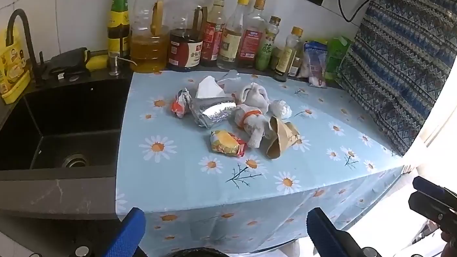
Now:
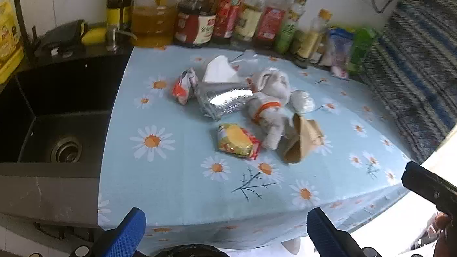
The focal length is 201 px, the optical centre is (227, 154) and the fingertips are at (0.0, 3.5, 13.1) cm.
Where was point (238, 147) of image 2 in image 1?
[228, 147]
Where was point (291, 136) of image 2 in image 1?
[271, 137]
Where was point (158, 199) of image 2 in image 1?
[165, 191]
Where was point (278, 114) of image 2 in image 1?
[258, 119]
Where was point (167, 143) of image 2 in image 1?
[170, 148]
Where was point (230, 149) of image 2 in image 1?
[221, 149]
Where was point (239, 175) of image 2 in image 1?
[230, 169]
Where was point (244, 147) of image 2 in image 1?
[233, 147]
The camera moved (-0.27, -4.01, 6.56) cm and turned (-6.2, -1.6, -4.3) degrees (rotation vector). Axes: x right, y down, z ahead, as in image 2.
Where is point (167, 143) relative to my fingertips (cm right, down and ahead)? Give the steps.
Match in image 1: (170, 148)
Lens distortion: small
With the camera's turn undone = (170, 148) rotated by (6.2, 1.6, 4.3) degrees = (177, 122)
Parallax in y = 122 - 143 = -21 px
Pixels from centre = 122 - 154 = -32 px
Depth = (focal length × move down - pixels from centre × move ahead) / parallax = (201 × (-4.01) - (-32) × 6.56) / (-21) = (-806.01 - (-209.92)) / (-21) = -596.09 / (-21) = 28.4 cm
Right of the camera ≈ -8.7 cm
Down from the camera ≈ -1.7 cm
Offset = (right, down, depth) - fingertips = (-8.7, -1.7, 28.4) - (0.0, 3.5, 13.1) = (-8.7, -5.2, 15.3) cm
Is that point where the fingertips would close? no
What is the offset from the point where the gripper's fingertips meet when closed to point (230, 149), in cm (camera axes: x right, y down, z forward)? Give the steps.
Match in image 1: (221, 149)
Lens distortion: small
With the camera's turn undone = (221, 149) rotated by (6.2, 1.6, 4.3) degrees = (228, 127)
Parallax in y = 127 - 149 = -22 px
Pixels from centre = 127 - 154 = -27 px
Depth = (focal length × move down - pixels from centre × move ahead) / parallax = (201 × (-4.01) - (-27) × 6.56) / (-22) = (-806.01 - (-177.12)) / (-22) = -628.89 / (-22) = 28.6 cm
Right of the camera ≈ 0.3 cm
Down from the camera ≈ -0.8 cm
Offset = (right, down, depth) - fingertips = (0.3, -0.8, 28.6) - (0.0, 3.5, 13.1) = (0.3, -4.3, 15.5) cm
Is that point where the fingertips would close? no
